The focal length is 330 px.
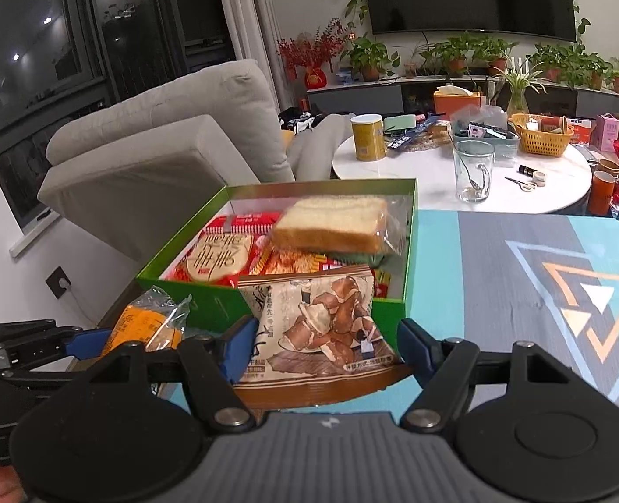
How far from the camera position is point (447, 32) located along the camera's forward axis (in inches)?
67.70

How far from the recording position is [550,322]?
233 millimetres

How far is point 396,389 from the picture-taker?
0.23 m

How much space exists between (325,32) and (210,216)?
209.7cm

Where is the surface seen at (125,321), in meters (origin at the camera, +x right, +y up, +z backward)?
(-0.115, -0.044, -0.178)

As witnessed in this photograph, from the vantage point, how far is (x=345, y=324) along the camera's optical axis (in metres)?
0.13

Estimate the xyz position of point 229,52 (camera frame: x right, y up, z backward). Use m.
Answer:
(-0.558, 1.339, -1.865)

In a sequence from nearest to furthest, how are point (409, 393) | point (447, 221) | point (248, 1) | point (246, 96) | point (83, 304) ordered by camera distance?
point (409, 393) < point (447, 221) < point (246, 96) < point (83, 304) < point (248, 1)

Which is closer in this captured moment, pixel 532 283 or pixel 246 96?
pixel 532 283

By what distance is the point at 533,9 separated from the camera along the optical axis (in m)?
1.36

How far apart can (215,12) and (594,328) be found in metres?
2.35

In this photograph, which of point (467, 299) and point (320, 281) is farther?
point (467, 299)

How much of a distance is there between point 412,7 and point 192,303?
232.4 cm

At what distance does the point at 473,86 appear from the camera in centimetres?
174.6

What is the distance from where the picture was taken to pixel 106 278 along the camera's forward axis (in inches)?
42.56

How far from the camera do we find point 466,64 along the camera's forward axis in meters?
1.74

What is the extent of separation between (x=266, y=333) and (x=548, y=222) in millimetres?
398

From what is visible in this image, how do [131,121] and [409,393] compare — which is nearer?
[409,393]

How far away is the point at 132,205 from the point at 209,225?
0.27 m

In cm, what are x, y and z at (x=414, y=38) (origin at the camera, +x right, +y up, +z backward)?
(70.4, 147.2, -182.0)

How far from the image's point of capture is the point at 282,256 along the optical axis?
314 millimetres

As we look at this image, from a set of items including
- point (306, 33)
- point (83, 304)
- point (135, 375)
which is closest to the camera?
point (135, 375)

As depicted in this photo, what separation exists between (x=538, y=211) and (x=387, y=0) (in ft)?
6.60
